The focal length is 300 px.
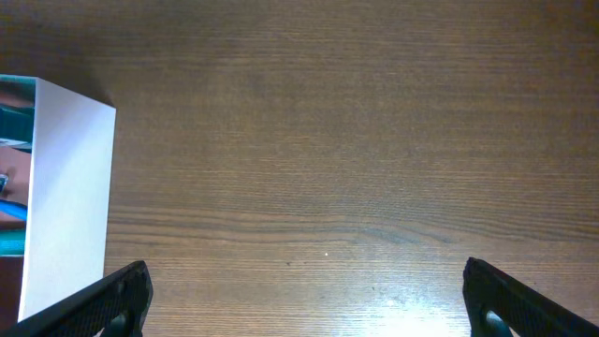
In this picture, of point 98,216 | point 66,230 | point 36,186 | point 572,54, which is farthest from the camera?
point 572,54

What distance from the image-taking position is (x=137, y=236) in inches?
11.62

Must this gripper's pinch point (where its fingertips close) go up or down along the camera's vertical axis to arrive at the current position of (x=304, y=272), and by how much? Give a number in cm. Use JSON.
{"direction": "down", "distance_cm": 6.8}

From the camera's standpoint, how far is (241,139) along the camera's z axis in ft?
0.986

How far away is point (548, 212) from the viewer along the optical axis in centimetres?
30.4

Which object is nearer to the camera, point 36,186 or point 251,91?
point 36,186

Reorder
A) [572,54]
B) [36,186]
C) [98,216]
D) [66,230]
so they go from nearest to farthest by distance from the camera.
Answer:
1. [36,186]
2. [66,230]
3. [98,216]
4. [572,54]

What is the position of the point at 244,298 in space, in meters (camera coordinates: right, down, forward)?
(-0.051, 0.127, 0.295)

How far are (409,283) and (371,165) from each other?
0.123 meters

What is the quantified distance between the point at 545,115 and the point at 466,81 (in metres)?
0.088

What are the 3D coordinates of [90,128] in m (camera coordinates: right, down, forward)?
(-0.178, -0.033, 0.260)

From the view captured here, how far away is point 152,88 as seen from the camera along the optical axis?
0.987 ft

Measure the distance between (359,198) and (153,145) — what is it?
210mm

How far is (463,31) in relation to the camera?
0.309m

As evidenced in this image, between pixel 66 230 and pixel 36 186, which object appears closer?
pixel 36 186

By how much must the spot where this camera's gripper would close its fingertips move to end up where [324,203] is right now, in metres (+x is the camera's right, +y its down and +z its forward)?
(0.027, 0.001, 0.205)

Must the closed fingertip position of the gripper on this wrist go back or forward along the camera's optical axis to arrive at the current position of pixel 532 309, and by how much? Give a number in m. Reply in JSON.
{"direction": "back", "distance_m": 0.028}

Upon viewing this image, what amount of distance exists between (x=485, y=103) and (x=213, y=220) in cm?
29.7

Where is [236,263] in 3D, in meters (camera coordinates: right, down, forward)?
(-0.059, 0.094, 0.296)

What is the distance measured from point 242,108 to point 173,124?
70 millimetres

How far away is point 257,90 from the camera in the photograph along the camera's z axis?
0.994 ft

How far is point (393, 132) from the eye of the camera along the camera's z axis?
30.4cm

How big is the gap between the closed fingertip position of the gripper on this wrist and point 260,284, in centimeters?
21.9

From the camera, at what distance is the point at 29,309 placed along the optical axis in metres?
0.221

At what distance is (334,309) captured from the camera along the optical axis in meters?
0.296
